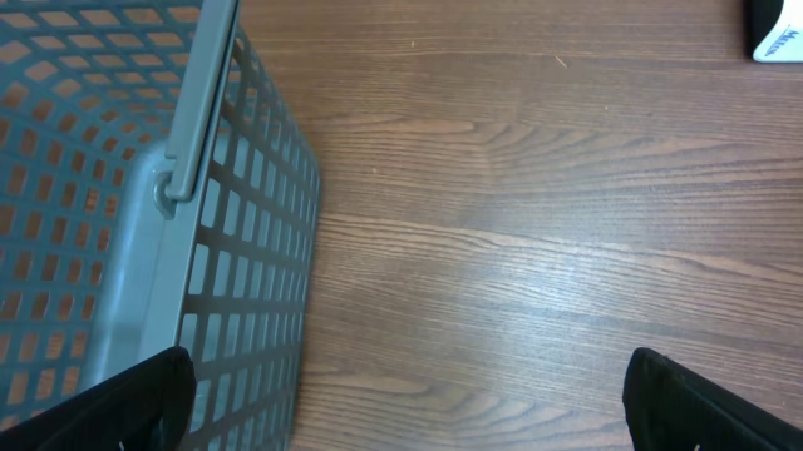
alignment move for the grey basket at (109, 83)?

28.7 cm left, 2.5 cm up

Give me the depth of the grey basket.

39.3 cm

